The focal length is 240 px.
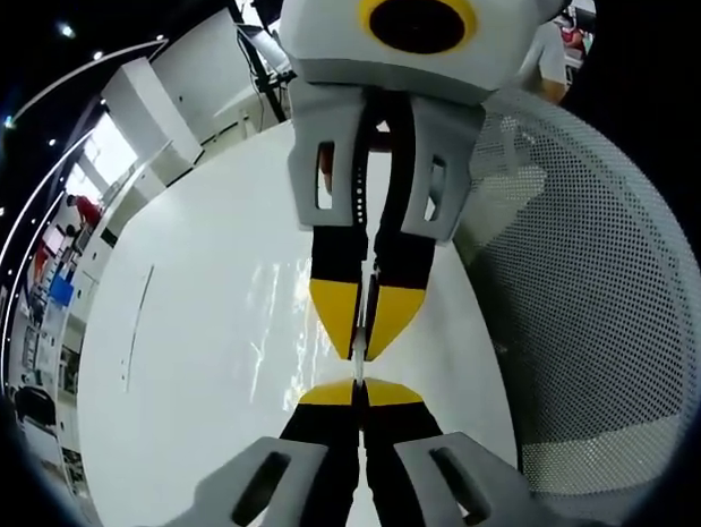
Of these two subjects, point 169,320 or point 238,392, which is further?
point 169,320

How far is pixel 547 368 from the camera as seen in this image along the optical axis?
15.0 centimetres

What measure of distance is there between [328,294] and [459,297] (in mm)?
147

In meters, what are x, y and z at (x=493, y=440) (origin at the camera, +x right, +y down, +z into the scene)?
(0.119, 0.148, 0.133)

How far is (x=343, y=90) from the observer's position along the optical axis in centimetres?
8.6

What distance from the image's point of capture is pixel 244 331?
0.862 feet

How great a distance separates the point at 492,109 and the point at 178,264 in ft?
1.84

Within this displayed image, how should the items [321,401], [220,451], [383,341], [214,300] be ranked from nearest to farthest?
1. [321,401]
2. [383,341]
3. [220,451]
4. [214,300]

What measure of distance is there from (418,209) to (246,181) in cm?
47.7

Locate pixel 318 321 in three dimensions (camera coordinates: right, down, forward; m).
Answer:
(-0.033, 0.060, 0.244)

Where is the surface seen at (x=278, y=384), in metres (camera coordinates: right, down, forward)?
(-0.075, 0.124, 0.216)

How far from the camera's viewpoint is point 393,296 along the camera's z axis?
0.406ft

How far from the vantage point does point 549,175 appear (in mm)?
145

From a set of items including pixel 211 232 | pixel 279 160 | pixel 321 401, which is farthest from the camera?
pixel 279 160

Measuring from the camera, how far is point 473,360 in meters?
0.18

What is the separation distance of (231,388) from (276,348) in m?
0.08

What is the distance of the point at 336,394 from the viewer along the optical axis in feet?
0.31

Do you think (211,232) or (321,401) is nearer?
(321,401)

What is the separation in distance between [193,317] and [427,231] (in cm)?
34.9

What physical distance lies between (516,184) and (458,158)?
0.14 m

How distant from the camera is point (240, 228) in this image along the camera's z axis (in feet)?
1.24

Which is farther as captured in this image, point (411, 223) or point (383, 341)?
point (383, 341)

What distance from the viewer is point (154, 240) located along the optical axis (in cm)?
51.1
